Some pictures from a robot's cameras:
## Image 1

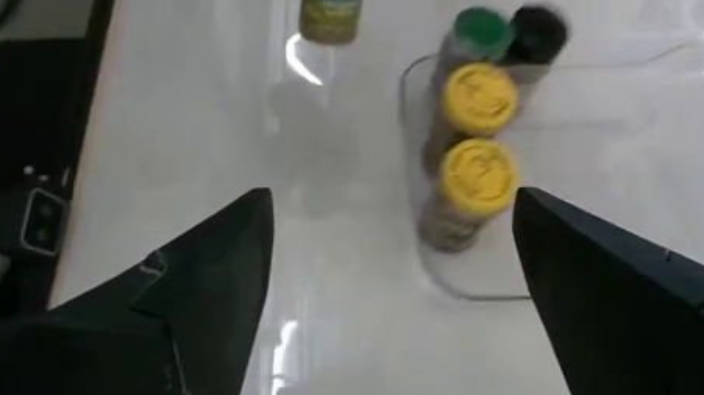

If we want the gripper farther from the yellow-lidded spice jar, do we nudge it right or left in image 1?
Left.
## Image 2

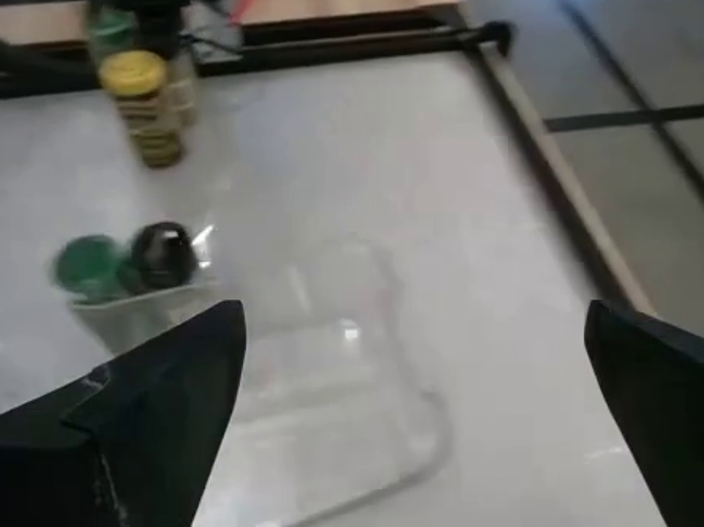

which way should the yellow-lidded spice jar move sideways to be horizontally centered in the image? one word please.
Right.
